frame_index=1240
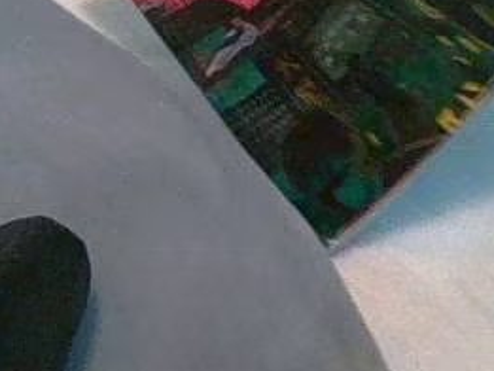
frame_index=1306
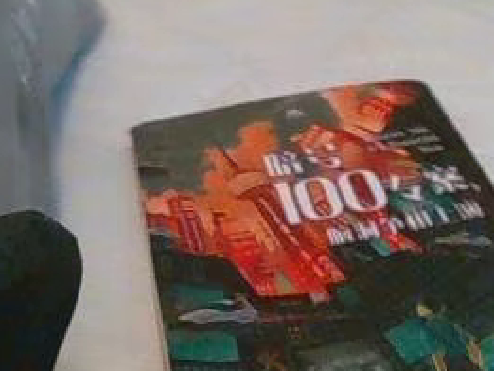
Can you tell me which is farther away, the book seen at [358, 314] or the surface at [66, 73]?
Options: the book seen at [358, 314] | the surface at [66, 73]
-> the surface at [66, 73]
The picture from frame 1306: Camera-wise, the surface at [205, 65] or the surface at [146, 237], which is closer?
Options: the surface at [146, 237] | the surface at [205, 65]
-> the surface at [146, 237]
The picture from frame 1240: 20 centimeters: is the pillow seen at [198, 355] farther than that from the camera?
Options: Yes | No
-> No
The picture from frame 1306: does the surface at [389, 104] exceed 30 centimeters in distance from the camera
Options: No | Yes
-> Yes
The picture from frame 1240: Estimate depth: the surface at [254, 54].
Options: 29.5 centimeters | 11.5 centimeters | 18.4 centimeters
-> 29.5 centimeters
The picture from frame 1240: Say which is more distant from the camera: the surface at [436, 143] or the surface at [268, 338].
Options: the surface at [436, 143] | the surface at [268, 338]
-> the surface at [436, 143]
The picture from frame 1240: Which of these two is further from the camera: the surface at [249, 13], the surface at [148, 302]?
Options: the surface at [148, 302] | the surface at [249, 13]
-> the surface at [249, 13]
